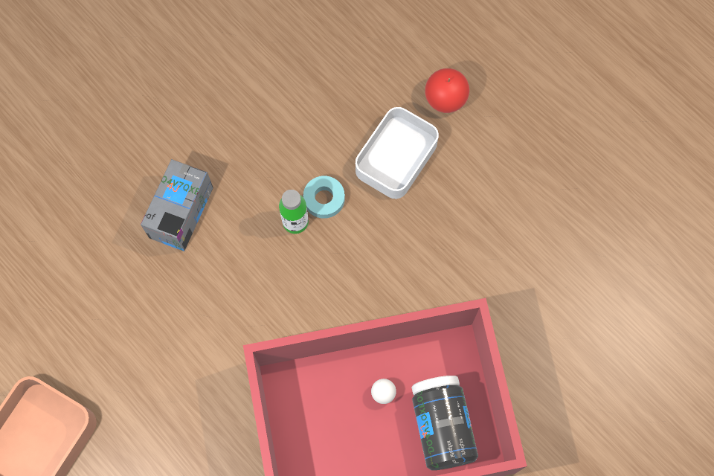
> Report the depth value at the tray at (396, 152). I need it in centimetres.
180
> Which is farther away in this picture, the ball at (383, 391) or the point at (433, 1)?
point at (433, 1)
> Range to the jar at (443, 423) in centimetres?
158
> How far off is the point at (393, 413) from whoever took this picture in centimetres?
166
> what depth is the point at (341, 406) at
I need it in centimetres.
167
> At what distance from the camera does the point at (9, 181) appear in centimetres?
179
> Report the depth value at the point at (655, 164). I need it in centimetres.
180
